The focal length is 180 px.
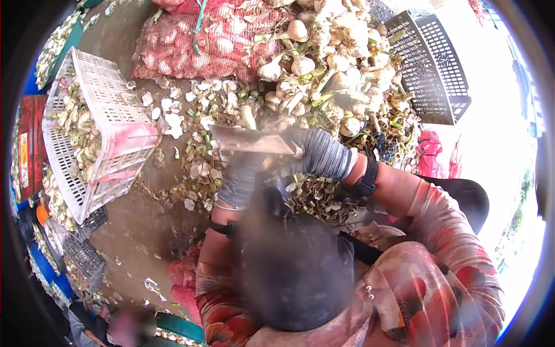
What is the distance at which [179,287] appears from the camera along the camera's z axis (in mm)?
447

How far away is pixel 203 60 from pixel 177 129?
0.794 ft

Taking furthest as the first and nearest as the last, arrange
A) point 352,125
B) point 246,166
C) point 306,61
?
point 352,125 > point 306,61 > point 246,166

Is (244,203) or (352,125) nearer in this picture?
(244,203)

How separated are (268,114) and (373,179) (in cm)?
35.9

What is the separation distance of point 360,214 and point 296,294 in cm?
61.8

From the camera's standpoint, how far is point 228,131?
0.221 m

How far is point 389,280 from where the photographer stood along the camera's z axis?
15.1 cm

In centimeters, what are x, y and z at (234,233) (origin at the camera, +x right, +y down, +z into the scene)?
(-8.0, 10.4, 30.8)

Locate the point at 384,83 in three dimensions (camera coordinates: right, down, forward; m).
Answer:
(0.277, -0.245, 0.359)

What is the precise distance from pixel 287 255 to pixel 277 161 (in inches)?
8.38

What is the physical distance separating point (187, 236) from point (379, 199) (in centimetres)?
65.2

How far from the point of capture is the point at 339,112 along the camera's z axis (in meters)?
0.427

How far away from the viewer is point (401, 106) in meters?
0.480

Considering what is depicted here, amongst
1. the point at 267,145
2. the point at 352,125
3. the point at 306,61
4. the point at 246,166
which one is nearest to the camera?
the point at 267,145

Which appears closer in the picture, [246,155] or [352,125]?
[246,155]

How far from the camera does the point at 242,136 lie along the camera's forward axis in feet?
0.766

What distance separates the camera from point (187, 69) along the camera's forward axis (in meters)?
0.351

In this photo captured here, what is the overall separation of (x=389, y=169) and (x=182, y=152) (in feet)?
1.875

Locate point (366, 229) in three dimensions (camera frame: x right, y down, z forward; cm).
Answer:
(19.6, 11.7, 35.0)

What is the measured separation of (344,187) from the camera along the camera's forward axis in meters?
0.306

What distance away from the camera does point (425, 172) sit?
612 mm
